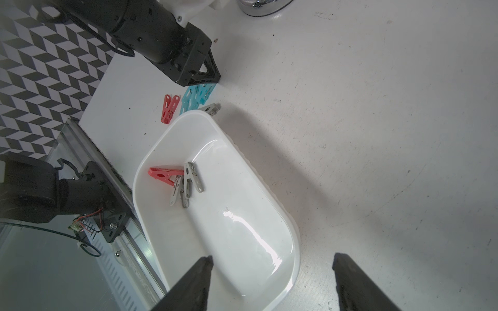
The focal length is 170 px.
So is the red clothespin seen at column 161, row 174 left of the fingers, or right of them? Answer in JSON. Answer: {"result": "left"}
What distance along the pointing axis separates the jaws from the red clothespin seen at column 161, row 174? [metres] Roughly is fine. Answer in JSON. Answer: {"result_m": 0.18}
